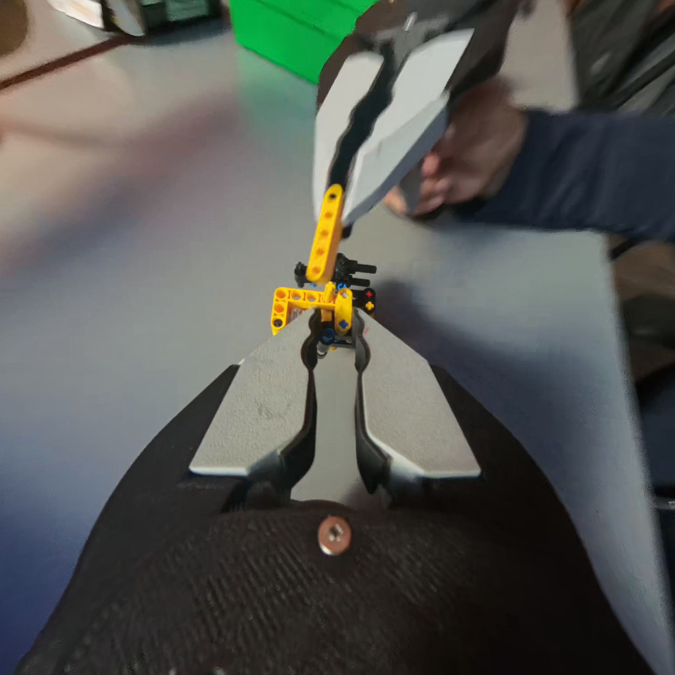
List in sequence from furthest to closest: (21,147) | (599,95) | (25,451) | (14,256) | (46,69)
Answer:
(599,95) > (46,69) > (21,147) > (14,256) > (25,451)

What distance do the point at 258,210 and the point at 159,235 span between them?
0.256 feet

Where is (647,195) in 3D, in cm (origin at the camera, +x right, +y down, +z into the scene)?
(28.0, -12.8, 25.6)

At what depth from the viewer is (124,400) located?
15.5 cm

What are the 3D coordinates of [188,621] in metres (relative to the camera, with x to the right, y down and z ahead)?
(-0.021, 0.041, 0.041)

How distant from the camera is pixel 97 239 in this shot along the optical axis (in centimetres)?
20.0

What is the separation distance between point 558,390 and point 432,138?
18.4 cm

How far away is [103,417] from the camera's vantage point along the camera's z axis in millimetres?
149

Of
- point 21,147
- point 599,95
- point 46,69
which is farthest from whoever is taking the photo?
point 599,95

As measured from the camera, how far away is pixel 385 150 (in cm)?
11.5

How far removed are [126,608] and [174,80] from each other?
0.447 m

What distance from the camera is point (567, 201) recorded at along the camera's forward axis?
0.260 metres

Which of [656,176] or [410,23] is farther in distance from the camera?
[656,176]

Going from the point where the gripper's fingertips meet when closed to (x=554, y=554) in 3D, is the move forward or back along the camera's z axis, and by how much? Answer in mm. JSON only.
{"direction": "back", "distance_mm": 101}

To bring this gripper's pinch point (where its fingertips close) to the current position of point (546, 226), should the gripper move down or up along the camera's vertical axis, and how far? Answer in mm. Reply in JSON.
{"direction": "up", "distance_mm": 95}

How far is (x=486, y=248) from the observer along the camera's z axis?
0.260 m

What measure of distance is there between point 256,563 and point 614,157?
0.375 m

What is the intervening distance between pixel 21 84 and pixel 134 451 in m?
0.373

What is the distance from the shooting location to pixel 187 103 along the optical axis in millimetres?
295

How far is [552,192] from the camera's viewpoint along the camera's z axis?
25.5cm

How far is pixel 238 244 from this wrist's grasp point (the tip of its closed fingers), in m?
0.116

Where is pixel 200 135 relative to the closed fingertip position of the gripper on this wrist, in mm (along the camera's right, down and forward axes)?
(-132, -180, 121)

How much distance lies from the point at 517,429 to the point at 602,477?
0.055m

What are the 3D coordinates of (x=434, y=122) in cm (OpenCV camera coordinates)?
(4.0, -8.9, 11.8)

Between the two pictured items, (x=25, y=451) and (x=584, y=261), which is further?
(x=584, y=261)

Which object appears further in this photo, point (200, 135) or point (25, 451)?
point (200, 135)

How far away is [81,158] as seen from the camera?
0.234m
